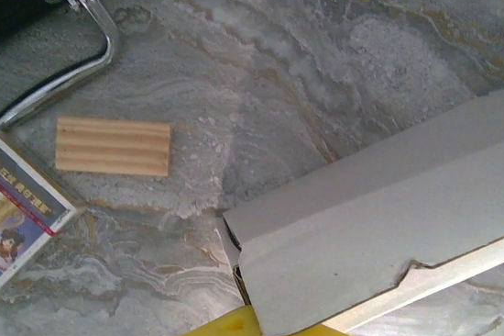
Give the pixel coordinates of the small wooden block. (113, 145)
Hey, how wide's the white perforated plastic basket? No white perforated plastic basket visible
